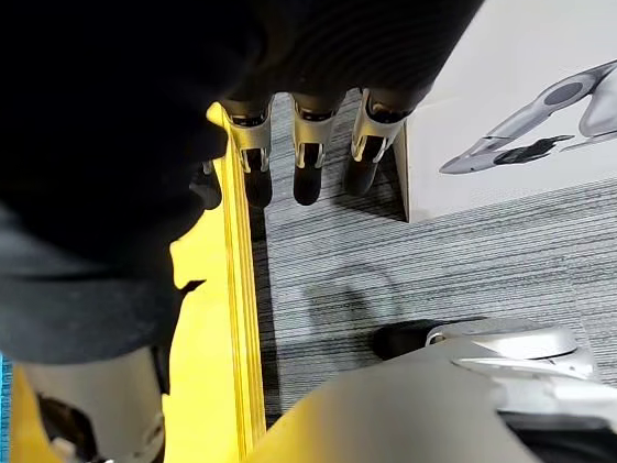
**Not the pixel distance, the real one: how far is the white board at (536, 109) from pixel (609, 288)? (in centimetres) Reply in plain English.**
Measured point to point, the white board at (536, 109) and pixel (609, 288) are 32.7 centimeters apart.

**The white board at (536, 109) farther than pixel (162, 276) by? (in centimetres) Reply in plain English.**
The additional distance from the camera to the white board at (536, 109), beyond pixel (162, 276), is 25.9 centimeters.

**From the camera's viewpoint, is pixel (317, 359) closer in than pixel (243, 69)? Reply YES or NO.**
NO.

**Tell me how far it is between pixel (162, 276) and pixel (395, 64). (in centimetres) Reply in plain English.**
Straight-line distance, pixel (162, 276) to pixel (395, 64): 6.3 centimeters.

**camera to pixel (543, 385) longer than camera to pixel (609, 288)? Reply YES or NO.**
NO.

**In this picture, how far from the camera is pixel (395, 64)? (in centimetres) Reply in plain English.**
Judging by eye, pixel (395, 64) is 7.2 centimeters from the camera.

